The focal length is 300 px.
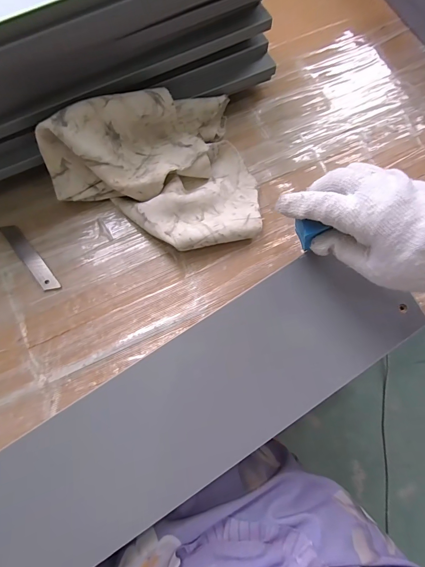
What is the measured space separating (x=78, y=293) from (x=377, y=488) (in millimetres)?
1167

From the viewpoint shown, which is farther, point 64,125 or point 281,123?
point 281,123

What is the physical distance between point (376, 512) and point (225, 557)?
3.056 ft

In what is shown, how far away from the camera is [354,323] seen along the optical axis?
11.89 inches

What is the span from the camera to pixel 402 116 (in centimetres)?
39.0

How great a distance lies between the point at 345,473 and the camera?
0.999 metres

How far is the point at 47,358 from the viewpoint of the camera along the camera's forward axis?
1.005 ft

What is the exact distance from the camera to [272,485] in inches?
13.21

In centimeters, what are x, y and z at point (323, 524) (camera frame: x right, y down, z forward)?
(11.7, 25.5, 31.9)

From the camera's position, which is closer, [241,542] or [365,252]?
[365,252]

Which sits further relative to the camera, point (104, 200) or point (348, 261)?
point (104, 200)

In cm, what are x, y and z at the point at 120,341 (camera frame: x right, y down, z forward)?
(-9.5, 5.9, 31.2)

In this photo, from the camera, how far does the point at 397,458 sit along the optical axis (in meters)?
1.017

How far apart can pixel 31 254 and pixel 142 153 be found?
6.51 inches

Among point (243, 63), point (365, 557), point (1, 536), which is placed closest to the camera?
point (1, 536)

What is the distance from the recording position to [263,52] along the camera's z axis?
1.193ft

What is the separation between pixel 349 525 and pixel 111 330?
13.35 inches

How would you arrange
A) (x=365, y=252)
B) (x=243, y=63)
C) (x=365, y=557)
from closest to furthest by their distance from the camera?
(x=365, y=252), (x=365, y=557), (x=243, y=63)

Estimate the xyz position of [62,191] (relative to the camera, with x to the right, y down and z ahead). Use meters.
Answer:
(-0.163, -0.100, 0.328)

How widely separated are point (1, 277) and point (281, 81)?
423 millimetres

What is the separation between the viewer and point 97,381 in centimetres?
30.2

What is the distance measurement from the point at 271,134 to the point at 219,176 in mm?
89

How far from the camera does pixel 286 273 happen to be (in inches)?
11.86
